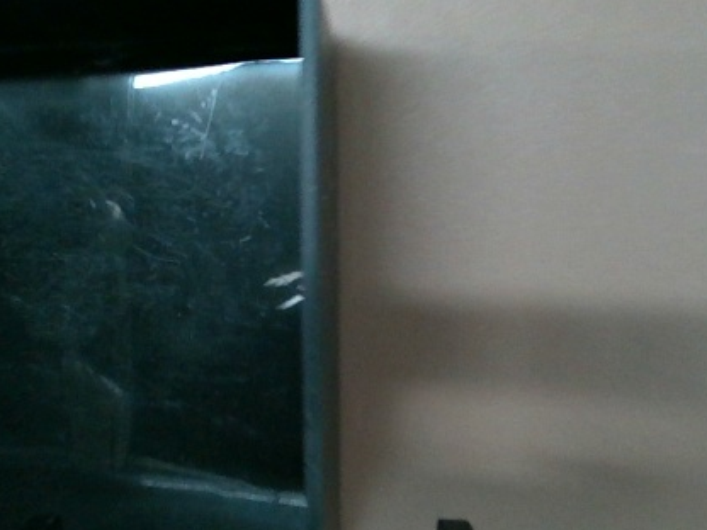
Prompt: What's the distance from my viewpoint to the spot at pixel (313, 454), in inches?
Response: 6.0

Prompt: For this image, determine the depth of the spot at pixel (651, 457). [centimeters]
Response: 25.0

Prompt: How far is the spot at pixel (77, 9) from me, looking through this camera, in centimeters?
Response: 21.6

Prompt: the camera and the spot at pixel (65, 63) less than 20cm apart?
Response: no

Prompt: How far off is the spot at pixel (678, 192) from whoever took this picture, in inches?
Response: 9.5

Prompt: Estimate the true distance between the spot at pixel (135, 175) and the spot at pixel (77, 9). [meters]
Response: 0.065

